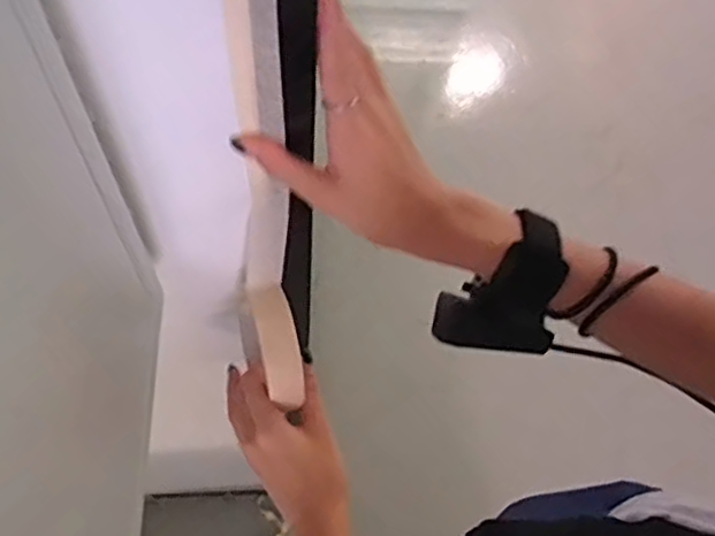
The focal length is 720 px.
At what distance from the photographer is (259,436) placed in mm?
497

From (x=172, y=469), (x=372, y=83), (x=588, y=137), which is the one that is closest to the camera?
(x=372, y=83)

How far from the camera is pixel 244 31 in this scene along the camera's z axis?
324mm

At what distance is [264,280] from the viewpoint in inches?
19.95

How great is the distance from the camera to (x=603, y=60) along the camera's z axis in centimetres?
188.1

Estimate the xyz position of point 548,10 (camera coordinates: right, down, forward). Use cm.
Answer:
(59.6, -80.6, 225.1)

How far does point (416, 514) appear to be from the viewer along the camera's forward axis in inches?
54.14

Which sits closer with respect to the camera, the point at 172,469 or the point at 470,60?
the point at 172,469

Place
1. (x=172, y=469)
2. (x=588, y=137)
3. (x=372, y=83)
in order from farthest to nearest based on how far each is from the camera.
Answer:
(x=588, y=137)
(x=172, y=469)
(x=372, y=83)

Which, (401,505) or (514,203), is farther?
(514,203)

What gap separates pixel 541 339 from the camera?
0.456 m

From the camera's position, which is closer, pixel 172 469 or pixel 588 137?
pixel 172 469

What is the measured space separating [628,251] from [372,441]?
3.078ft

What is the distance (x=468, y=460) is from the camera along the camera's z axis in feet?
4.427

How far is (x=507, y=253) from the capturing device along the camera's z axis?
0.414 meters

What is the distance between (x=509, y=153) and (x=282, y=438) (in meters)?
1.479

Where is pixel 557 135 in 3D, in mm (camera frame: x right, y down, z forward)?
(503, -335, 1819)

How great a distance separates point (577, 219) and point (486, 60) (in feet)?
1.667

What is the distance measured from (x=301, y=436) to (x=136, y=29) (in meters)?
0.301

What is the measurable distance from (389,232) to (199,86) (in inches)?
5.22

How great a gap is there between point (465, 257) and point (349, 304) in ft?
3.028

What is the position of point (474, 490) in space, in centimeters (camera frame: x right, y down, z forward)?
(21.7, 41.4, 135.1)

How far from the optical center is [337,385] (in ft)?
4.479
